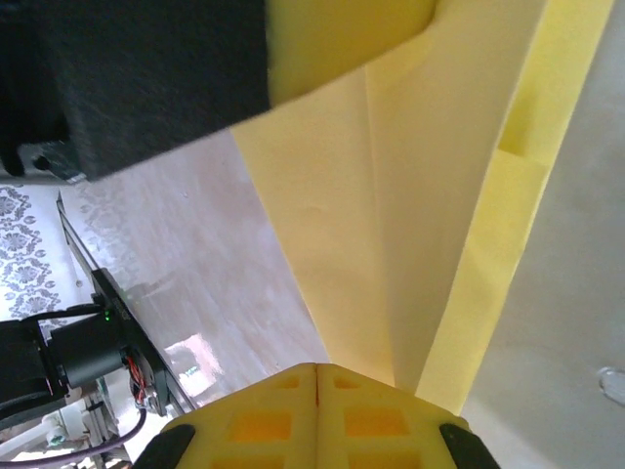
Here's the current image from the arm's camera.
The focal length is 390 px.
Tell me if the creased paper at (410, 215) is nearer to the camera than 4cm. nope
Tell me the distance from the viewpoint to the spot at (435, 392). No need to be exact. around 10cm
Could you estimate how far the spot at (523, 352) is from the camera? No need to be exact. around 8cm
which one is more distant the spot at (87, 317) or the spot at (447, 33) the spot at (87, 317)
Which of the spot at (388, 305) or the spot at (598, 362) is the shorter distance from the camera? the spot at (598, 362)
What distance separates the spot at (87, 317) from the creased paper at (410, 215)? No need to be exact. around 41cm
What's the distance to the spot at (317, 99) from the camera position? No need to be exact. around 10cm
